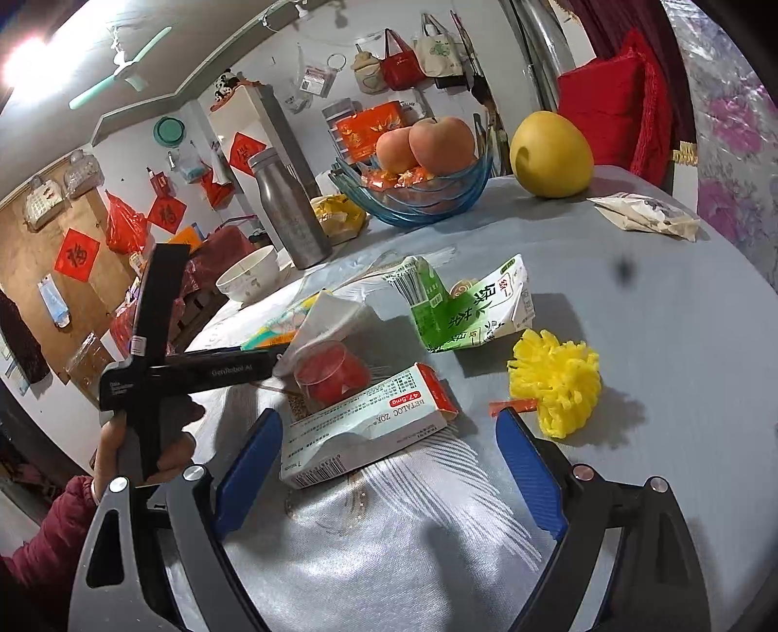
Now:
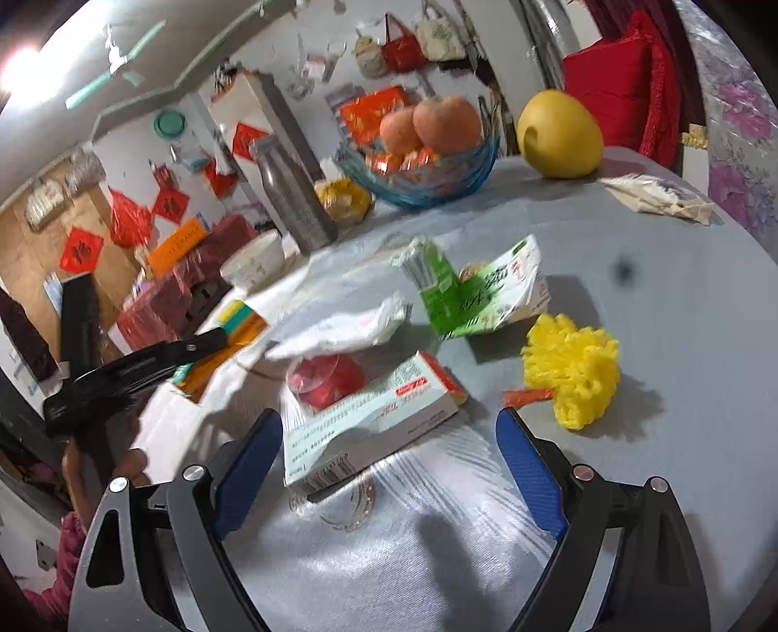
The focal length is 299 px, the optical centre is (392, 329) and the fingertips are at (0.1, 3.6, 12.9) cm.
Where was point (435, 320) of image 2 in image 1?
[425, 334]
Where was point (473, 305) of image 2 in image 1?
[462, 320]
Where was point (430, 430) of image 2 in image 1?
[421, 440]
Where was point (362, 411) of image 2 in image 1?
[356, 417]
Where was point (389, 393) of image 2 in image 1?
[383, 402]
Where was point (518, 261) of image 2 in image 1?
[505, 279]
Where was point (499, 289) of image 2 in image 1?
[487, 305]
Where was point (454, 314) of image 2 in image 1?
[444, 329]
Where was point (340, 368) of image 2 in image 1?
[335, 373]
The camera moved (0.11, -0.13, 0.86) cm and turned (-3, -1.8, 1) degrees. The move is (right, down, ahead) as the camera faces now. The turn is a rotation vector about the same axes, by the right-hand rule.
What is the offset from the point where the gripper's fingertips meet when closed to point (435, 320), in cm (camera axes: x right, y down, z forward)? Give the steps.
Match in image 1: (425, 334)
Lens distortion: small
Corrected for the turn = (425, 334) rotated by (3, 1.8, -1) degrees = (435, 318)
Shift in y = 318 - 320 = -2 px, too small to triangulate
Depth by eye ≈ 16.9 cm
Right of the camera = (x - centre x) · depth / focal length = (435 - 392) · 16.9 / 299 = 2.4 cm
Down from the camera = (y - centre y) · depth / focal length = (320 - 329) · 16.9 / 299 = -0.5 cm
Offset = (right, down, depth) - fingertips = (2.4, -0.5, 16.9) - (0.1, 3.6, 12.9) = (2.3, -4.1, 4.0) cm
Would the fingertips close on that exact spot? no
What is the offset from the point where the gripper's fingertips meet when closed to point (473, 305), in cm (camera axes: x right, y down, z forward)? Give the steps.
Match in image 1: (462, 320)
Lens distortion: small
Corrected for the turn = (462, 320) rotated by (3, 1.8, -1) degrees = (472, 303)
Shift in y = 303 - 305 = -2 px, too small to triangulate
Depth by eye ≈ 16.9 cm
Right of the camera = (x - centre x) · depth / focal length = (473 - 392) · 16.9 / 299 = 4.6 cm
Down from the camera = (y - centre y) · depth / focal length = (305 - 329) · 16.9 / 299 = -1.4 cm
Offset = (right, down, depth) - fingertips = (4.6, -1.4, 16.9) - (0.1, 3.6, 12.9) = (4.5, -5.0, 4.0) cm
Would the fingertips close on that exact spot? no
